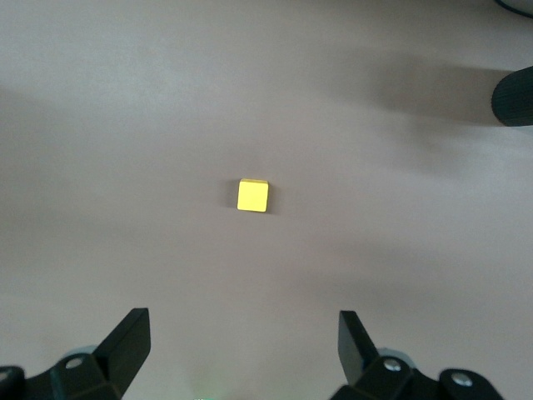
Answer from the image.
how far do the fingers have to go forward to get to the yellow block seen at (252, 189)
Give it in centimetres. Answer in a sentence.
The approach-axis offset between the TCP and the yellow block seen at (252, 189) is 39.7 centimetres.
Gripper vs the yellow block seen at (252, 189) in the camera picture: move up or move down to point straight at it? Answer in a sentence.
To face the yellow block seen at (252, 189) head-on, the arm should shift in its camera frame up.
